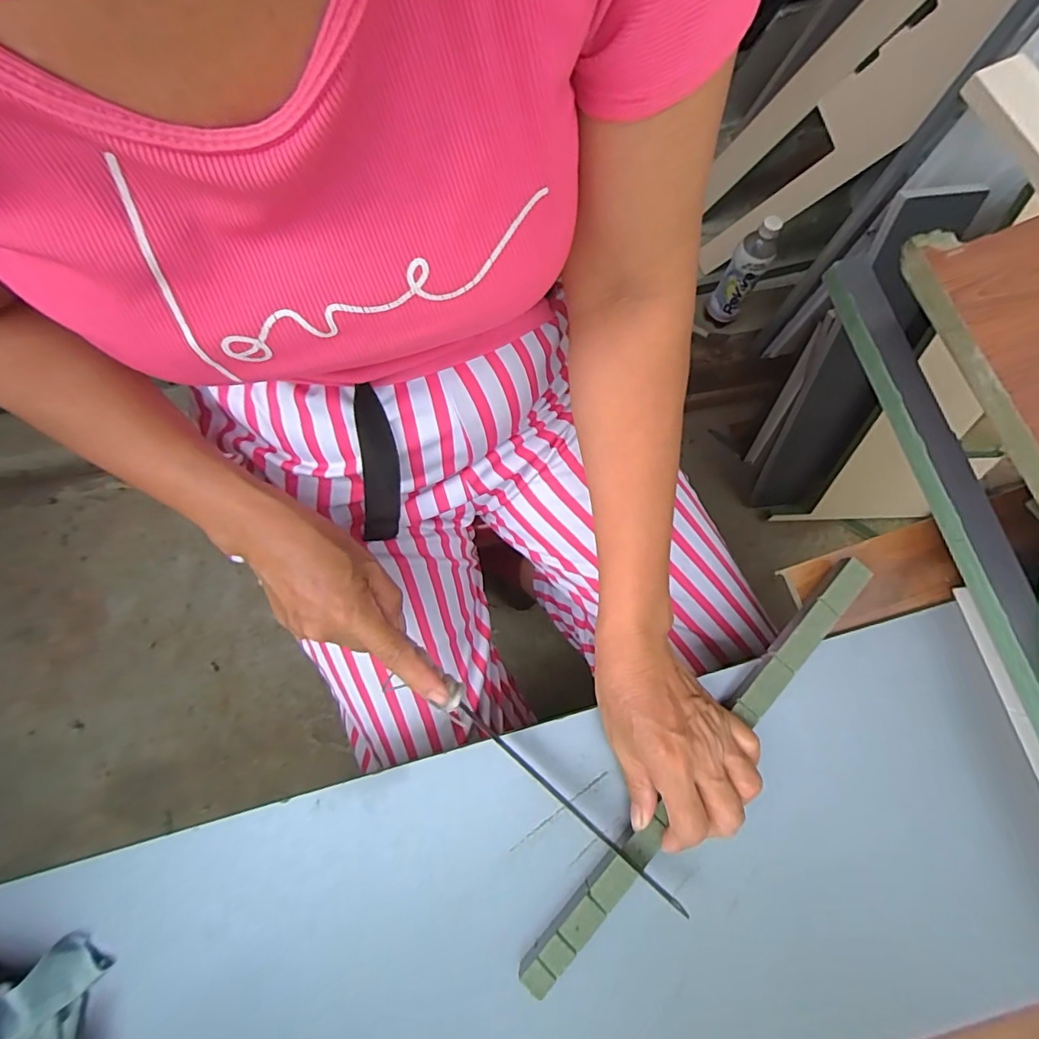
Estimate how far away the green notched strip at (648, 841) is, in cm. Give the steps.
Edges: (862, 566), (526, 988)
Real size ≈ 34.6 cm
Size in pixels = √((862 - 526)² + (988 - 566)²) = 539 px
Focal length ≈ 520 px
Depth = focal length × real size / size in pixels = 520 × 34.6 / 539 = 33.4 cm
